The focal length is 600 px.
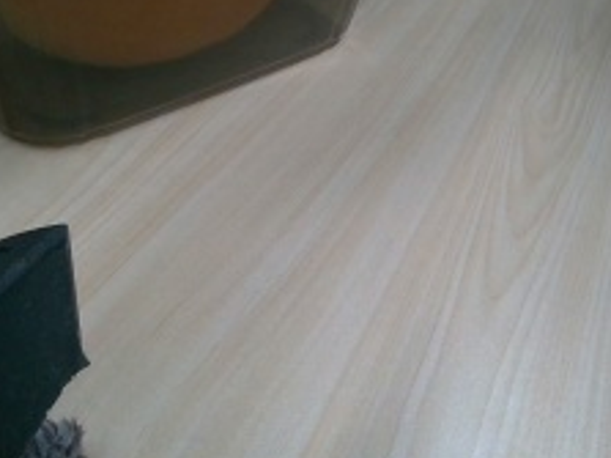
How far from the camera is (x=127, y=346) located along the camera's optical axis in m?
0.185

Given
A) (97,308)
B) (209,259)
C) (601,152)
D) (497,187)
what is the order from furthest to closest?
(601,152) > (497,187) > (209,259) > (97,308)

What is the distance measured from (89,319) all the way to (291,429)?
0.072 meters

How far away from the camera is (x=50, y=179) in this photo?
0.224m

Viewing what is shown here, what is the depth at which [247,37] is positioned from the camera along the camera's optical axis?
0.266m

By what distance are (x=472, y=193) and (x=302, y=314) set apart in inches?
4.14

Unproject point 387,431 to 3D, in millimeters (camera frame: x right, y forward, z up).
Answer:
(25, 182, -61)

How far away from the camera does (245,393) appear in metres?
0.182

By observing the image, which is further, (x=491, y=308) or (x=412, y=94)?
(x=412, y=94)

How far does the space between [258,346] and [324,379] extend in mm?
23

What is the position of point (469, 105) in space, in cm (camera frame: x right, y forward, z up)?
(8.6, 31.0, 6.5)

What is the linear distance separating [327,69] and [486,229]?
120 millimetres

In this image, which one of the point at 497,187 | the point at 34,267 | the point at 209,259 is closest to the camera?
the point at 34,267

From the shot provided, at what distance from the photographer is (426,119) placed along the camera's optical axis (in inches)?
11.59

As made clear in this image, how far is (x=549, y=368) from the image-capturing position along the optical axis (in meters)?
0.208

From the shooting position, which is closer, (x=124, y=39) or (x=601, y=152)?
(x=124, y=39)

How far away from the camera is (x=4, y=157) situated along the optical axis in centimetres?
22.7

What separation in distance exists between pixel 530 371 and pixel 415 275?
51 mm

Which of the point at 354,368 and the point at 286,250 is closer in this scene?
the point at 354,368

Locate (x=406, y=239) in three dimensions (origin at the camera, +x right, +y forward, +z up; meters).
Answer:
(0.040, 0.237, -0.004)

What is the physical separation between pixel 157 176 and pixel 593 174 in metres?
0.206

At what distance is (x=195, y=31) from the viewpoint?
0.242m

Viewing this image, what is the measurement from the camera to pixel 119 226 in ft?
0.707
